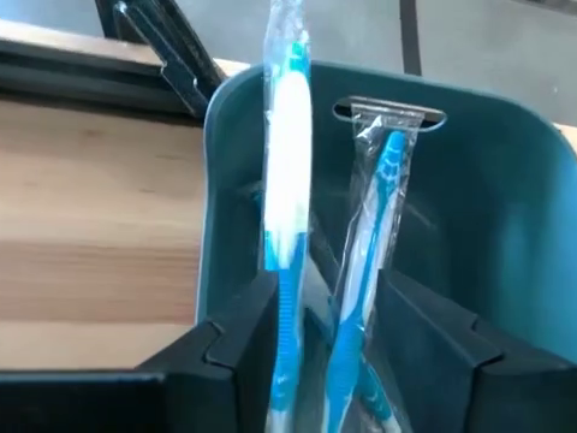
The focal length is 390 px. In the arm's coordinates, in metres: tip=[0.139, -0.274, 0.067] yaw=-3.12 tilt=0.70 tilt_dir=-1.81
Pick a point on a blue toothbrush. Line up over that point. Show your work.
Blue toothbrush: pixel (376, 217)
Going straight down, the gripper lands at: (282, 306)
Error right in the image: about 0.023 m
Error up in the image: about 0.028 m
Image right, in the arm's axes = (cos(yaw), sin(yaw)) = (cos(-3.12), sin(-3.12)) = (-1.000, -0.022)
Image up, in the arm's axes = (-sin(yaw), cos(yaw)) = (0.022, -1.000)
Move = error right * image right + error up * image up = 0.023 * (-1.000, -0.022) + 0.028 * (0.022, -1.000) = (-0.022, -0.029) m
Goal = tip + move = (0.139, -0.274) + (-0.022, -0.029) = (0.117, -0.303) m
Length of the move = sqrt((-0.022)^2 + (-0.029)^2) = 0.036 m
Lined up already (within 0.02 m)? 0.036 >= 0.02, so no
